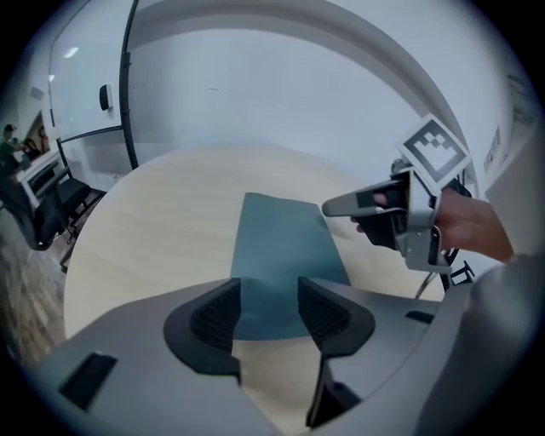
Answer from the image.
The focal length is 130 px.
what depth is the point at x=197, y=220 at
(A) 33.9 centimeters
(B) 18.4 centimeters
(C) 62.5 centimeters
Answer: (B) 18.4 centimeters
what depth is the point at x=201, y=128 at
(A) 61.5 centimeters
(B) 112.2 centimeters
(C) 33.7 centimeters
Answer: (A) 61.5 centimeters
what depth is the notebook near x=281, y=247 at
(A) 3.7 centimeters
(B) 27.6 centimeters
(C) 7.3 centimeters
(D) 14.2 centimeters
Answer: (D) 14.2 centimeters
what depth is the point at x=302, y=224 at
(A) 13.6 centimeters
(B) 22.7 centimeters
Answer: (B) 22.7 centimeters
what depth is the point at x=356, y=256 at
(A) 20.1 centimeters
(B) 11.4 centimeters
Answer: (A) 20.1 centimeters
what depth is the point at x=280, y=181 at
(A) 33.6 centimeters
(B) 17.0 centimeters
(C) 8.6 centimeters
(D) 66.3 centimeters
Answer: (A) 33.6 centimeters
